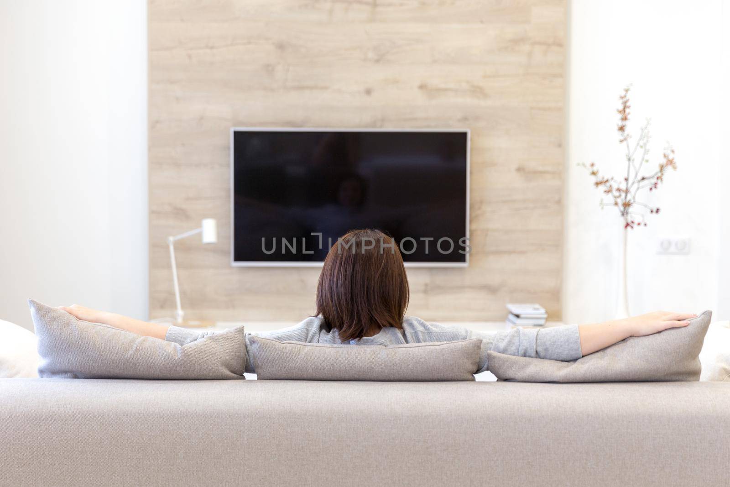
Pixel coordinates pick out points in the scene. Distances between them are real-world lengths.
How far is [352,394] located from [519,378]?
37cm

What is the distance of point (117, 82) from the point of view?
362cm

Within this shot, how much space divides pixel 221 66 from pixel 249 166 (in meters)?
0.66

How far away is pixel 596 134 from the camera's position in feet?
11.7

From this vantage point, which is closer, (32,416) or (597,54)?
(32,416)

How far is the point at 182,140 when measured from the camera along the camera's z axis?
359 centimetres

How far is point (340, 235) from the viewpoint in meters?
3.61

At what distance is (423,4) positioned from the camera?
3.54m

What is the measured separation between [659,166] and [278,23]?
251 cm

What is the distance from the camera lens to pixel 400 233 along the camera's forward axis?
3594 millimetres

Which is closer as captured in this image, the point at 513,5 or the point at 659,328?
the point at 659,328

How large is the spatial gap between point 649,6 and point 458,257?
1969 millimetres

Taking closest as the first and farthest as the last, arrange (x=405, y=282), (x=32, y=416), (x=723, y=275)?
(x=32, y=416) < (x=405, y=282) < (x=723, y=275)

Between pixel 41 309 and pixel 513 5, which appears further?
pixel 513 5

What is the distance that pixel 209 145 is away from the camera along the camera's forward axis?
3600 mm

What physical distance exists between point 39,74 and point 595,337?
3.73m

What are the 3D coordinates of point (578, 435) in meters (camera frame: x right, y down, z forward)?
(0.41, 0.37, 1.07)

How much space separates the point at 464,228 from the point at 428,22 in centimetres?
132

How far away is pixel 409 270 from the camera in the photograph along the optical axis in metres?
3.64

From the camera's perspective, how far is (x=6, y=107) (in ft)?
11.7

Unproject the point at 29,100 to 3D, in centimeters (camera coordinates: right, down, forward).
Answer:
(-215, -92, 359)

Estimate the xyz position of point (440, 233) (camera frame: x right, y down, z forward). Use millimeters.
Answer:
(483, -61, 3584)

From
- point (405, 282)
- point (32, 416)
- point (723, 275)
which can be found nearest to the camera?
point (32, 416)
